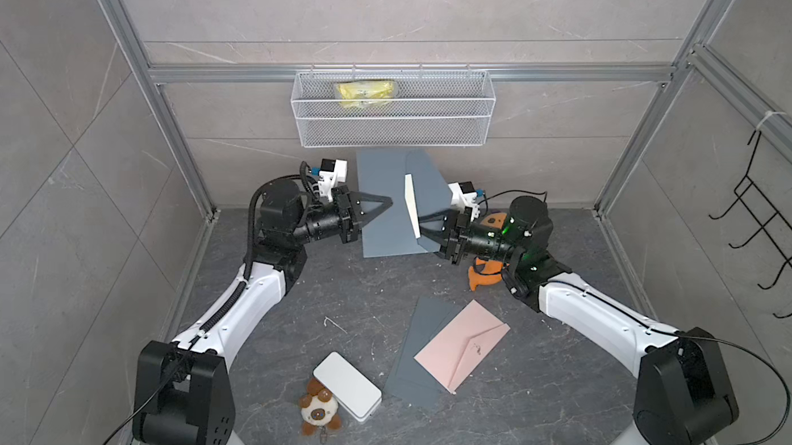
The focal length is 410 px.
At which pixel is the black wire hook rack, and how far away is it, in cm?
(772, 227), 74.1 cm
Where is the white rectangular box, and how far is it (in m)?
(357, 393), 0.833 m
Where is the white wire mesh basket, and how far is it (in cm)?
(353, 108), 91.0 cm
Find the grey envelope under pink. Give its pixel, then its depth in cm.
(410, 378), 90.2 cm
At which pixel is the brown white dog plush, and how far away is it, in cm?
(320, 407), 82.8 cm
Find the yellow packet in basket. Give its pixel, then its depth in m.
(354, 93), 0.854 m
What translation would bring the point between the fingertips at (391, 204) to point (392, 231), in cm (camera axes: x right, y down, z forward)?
0.1, 5.0, -2.6
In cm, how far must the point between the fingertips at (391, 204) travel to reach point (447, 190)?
10.6
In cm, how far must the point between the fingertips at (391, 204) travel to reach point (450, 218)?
10.9
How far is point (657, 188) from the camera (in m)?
1.045
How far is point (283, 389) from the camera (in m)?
0.890
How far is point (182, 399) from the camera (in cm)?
48.2
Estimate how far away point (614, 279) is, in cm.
107.6
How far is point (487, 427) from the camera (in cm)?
83.5
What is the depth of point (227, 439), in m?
0.497
